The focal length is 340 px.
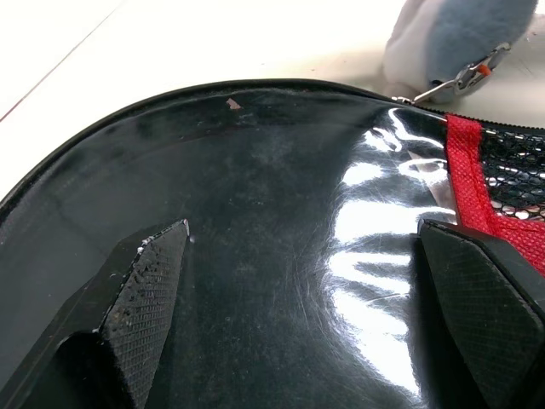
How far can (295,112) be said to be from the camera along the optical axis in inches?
5.39

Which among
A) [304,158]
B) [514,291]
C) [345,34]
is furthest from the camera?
[345,34]

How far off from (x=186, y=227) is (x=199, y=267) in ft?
0.047

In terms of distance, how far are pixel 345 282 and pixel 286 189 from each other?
0.038 metres

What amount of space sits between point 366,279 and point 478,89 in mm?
109

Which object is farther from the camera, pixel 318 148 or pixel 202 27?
pixel 202 27

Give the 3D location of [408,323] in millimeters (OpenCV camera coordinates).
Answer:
(37, 32, 90)

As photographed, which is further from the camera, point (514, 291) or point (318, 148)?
point (318, 148)

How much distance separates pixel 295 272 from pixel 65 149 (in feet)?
0.319

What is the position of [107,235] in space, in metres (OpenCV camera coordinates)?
(-0.056, 0.010, 0.114)

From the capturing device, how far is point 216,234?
11.2 cm

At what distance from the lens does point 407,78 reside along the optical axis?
0.160 metres

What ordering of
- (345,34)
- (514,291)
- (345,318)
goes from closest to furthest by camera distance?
(514,291)
(345,318)
(345,34)

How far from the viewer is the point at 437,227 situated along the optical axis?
0.091 metres

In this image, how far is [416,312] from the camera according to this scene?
92 mm

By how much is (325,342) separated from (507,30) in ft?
0.437

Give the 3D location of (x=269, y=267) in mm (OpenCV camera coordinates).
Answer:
(-1, 19, 105)

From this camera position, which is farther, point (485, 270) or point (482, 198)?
point (482, 198)

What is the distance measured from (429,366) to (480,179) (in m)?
0.065

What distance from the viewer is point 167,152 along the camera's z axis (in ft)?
0.439

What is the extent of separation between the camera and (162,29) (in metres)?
0.225

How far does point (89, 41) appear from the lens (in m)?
0.221

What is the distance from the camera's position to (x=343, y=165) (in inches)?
4.63
